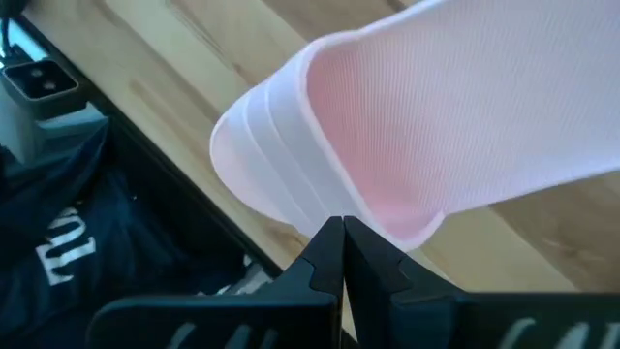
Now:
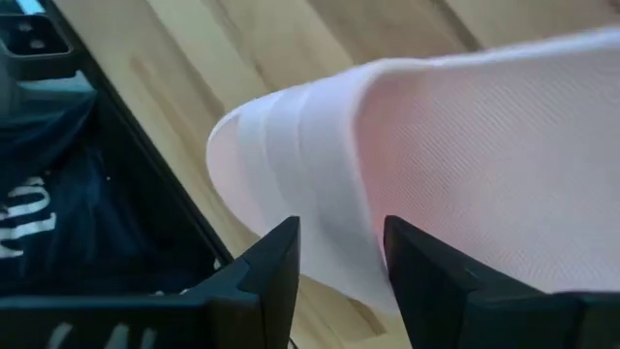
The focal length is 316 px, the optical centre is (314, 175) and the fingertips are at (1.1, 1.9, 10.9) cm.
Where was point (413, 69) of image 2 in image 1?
[348, 39]
